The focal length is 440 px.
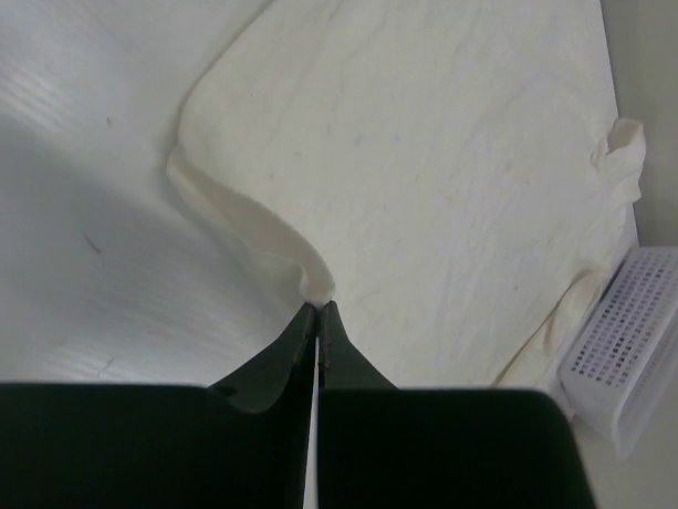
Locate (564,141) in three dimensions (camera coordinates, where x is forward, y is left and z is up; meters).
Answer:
(0.481, -0.250, 0.126)

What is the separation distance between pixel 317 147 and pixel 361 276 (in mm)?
107

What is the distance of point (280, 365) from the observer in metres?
0.09

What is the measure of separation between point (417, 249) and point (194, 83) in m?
0.22

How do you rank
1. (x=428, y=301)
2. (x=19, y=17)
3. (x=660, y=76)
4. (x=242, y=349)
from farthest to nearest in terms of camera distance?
(x=660, y=76)
(x=428, y=301)
(x=242, y=349)
(x=19, y=17)

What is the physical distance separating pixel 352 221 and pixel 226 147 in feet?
0.36

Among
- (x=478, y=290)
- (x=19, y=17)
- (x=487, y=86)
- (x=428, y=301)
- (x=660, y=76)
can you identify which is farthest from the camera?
(x=660, y=76)

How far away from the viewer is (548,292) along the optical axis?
1.886 feet

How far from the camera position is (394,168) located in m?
0.32

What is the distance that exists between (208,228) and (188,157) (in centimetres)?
4.0

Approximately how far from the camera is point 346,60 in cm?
26.8

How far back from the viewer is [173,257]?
233 mm

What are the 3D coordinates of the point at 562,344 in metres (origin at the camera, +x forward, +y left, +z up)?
(0.664, -0.344, -0.139)

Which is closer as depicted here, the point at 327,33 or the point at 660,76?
the point at 327,33

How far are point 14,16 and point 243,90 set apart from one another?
99mm

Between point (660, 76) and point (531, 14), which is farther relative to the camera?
point (660, 76)

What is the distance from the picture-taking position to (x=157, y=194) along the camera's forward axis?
0.719ft

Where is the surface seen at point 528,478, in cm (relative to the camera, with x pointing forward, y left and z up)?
(3.0, -1.3, -1.6)

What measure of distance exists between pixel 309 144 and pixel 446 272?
0.660 ft

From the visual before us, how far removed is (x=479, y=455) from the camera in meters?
0.03

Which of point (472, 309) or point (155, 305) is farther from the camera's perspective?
point (472, 309)

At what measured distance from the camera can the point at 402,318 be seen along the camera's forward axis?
38.2 centimetres

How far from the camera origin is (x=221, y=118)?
0.23 m
